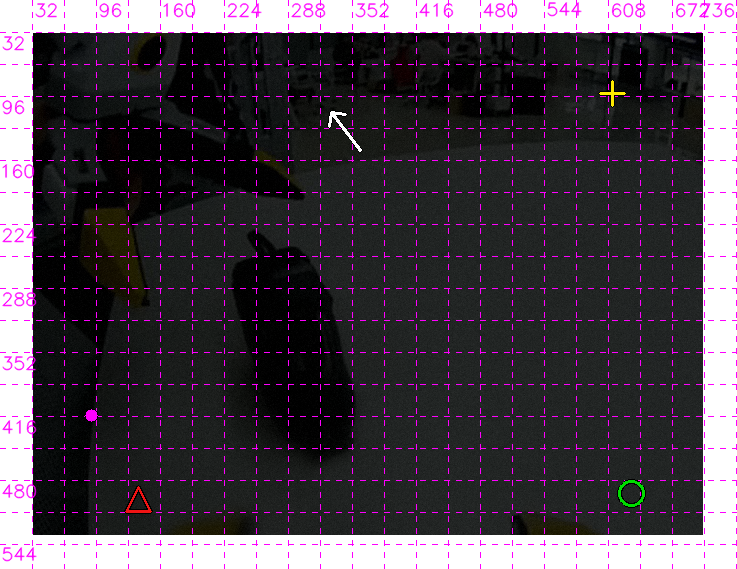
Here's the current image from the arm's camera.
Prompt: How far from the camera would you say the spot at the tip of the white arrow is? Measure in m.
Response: 4.44

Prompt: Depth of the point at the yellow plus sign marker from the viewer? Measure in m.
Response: 4.73

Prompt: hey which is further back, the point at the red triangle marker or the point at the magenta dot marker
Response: point at the magenta dot marker

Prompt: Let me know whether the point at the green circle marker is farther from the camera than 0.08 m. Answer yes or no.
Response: Yes

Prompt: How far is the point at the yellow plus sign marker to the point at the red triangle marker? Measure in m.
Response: 6.62

